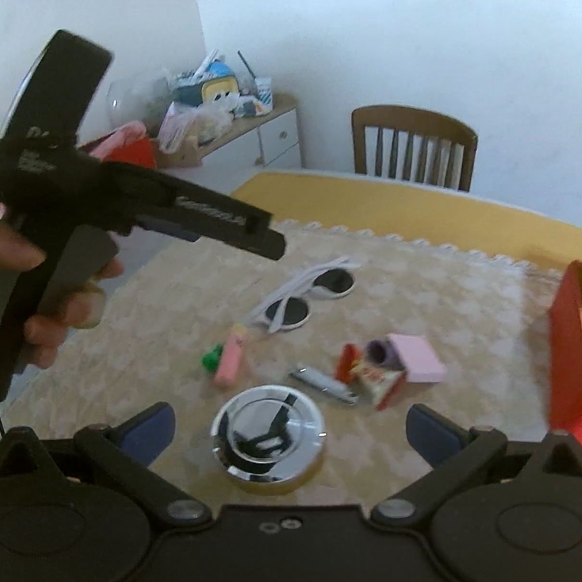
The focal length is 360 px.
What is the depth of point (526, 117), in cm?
81.7
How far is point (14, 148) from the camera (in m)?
0.094
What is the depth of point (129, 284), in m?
0.414
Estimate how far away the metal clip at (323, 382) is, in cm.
28.3
